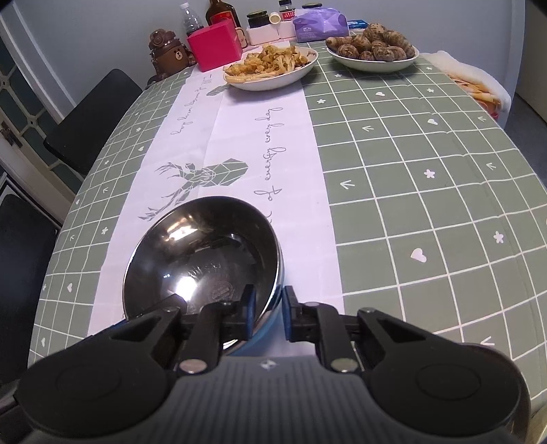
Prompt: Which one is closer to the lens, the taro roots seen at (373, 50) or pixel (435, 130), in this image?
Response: pixel (435, 130)

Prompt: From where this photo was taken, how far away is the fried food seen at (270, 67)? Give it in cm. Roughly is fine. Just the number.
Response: 42

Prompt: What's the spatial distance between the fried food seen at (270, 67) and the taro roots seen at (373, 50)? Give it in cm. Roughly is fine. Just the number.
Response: 19

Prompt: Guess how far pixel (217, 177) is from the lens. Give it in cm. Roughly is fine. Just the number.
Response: 32

